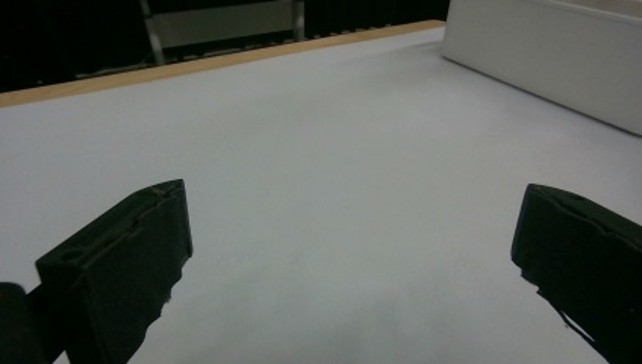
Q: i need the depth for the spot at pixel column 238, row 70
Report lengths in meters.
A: About 0.412 meters.
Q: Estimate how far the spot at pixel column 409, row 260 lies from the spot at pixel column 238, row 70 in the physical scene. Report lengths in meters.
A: About 0.325 meters.
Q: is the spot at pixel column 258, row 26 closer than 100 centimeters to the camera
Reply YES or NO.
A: NO.
